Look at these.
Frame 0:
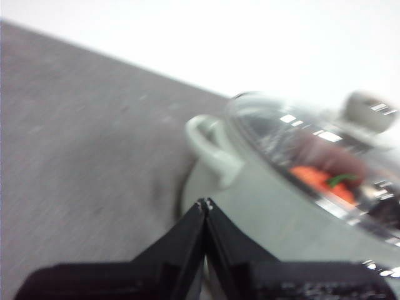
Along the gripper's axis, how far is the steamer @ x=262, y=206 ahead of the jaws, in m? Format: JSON {"result_m": 0.066}
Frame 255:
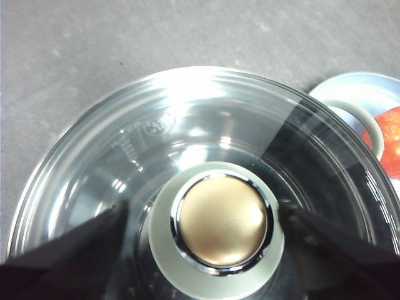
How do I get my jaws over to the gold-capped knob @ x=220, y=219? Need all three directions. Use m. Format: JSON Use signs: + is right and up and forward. {"right_m": 0.007, "up_m": -0.004, "forward_m": -0.004}
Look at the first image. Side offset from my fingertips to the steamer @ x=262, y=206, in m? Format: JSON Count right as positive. {"right_m": 0.043}
